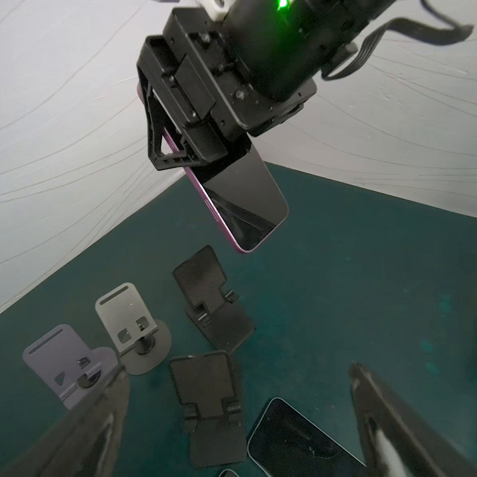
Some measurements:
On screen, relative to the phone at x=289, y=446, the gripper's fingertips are higher.
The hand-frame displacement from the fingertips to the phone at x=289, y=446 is 6.4 centimeters to the right, 27.5 centimeters down and 11.5 centimeters forward.
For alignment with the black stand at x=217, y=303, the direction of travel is left.
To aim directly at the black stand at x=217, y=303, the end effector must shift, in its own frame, down.
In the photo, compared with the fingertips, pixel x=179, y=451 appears lower.
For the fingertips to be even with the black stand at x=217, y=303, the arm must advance 26.0 centimeters.
